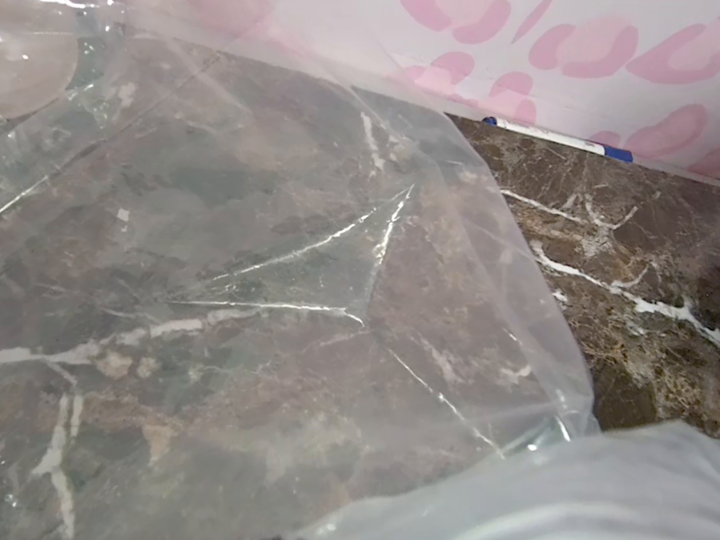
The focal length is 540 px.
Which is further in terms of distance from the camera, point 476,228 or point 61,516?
point 476,228

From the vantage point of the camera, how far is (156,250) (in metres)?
0.246

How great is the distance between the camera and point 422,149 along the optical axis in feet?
1.190

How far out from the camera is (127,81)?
276 millimetres

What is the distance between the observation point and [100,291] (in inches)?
8.90

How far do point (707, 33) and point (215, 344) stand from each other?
1.299 feet

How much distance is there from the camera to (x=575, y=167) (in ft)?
1.424

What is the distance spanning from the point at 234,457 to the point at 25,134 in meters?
0.172

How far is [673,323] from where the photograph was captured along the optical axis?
1.341ft

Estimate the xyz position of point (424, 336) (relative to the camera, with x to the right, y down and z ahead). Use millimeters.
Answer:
(32, 34, 300)

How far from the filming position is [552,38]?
394mm

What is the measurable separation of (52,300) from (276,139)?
0.492 ft

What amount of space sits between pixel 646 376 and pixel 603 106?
0.674 ft

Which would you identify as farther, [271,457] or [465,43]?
[465,43]

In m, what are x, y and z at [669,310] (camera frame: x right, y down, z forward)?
(0.214, 0.027, 0.412)

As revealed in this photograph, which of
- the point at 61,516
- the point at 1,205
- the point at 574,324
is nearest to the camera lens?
the point at 61,516

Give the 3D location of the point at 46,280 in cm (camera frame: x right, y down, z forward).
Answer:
(-13.7, 0.4, 21.6)

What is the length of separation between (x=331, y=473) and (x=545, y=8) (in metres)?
0.307

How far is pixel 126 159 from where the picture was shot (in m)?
0.257

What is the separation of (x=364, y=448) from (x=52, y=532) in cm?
13.5

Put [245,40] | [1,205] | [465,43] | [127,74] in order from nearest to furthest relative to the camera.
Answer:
[1,205] → [127,74] → [245,40] → [465,43]

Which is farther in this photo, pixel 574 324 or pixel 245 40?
pixel 574 324

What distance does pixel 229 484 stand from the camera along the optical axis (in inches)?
8.71
